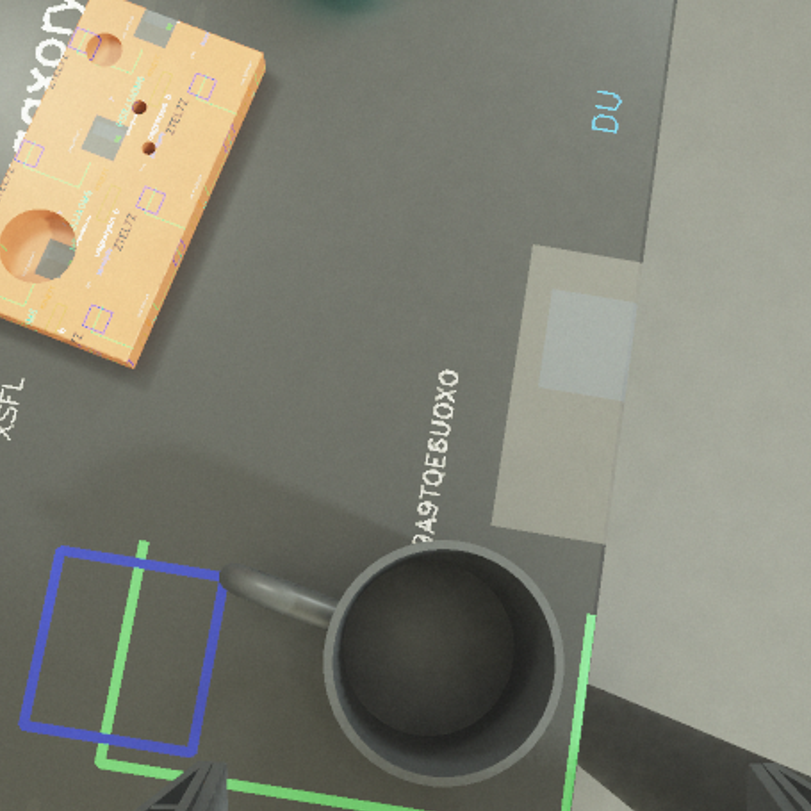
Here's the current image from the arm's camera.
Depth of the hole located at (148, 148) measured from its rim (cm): 0.7
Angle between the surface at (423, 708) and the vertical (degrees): 90
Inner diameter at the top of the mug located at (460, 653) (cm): 6.9
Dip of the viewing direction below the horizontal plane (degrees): 80
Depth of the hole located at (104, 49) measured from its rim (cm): 0.5
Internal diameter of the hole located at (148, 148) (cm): 0.6
